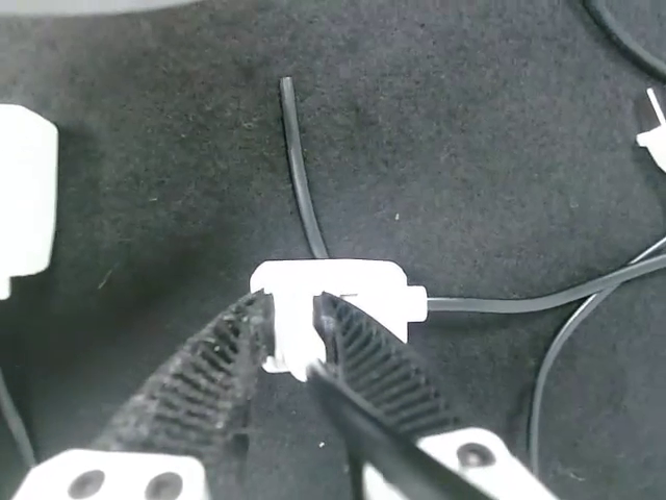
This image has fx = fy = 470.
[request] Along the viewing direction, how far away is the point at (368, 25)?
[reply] 16.5 centimeters
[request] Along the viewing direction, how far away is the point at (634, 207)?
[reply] 18.2 centimeters
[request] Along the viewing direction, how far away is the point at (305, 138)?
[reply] 16.4 centimeters
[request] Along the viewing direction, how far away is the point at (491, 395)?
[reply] 17.8 centimeters
